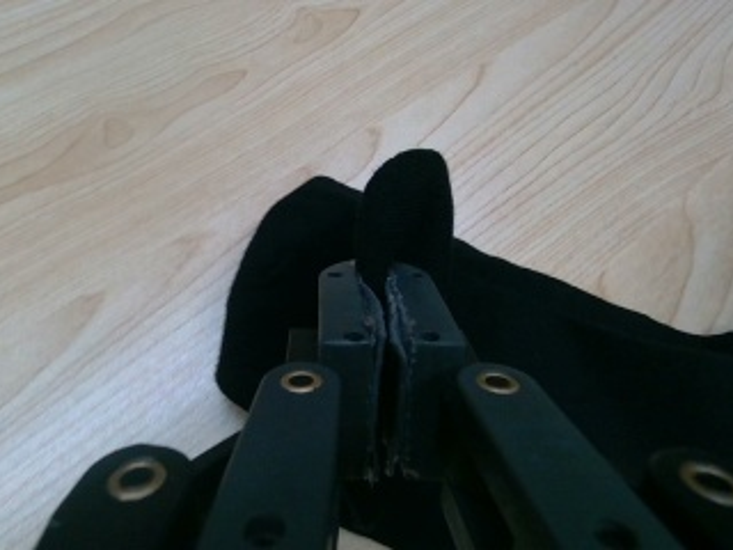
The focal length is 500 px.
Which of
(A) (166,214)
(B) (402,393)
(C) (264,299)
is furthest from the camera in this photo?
(A) (166,214)

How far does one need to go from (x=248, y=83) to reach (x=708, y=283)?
0.184m

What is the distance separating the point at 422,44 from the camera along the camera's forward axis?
22.4 cm

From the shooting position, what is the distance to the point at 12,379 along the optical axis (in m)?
0.131

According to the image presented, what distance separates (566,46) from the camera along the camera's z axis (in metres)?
0.236

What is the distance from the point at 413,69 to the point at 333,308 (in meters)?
0.158

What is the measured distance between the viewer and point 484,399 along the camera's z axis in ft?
0.231

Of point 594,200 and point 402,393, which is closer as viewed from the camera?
point 402,393

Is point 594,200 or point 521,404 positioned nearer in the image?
point 521,404

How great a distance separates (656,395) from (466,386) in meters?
0.100

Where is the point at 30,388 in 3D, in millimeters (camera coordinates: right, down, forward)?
(-94, 32, 130)

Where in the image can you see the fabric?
[406, 216]

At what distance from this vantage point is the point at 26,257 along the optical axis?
0.149 metres

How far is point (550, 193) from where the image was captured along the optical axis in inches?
7.49

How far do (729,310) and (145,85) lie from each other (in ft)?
0.743

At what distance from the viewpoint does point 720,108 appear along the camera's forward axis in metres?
0.226

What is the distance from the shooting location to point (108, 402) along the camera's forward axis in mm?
132

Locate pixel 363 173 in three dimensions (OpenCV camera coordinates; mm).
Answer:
(-2, -37, 183)
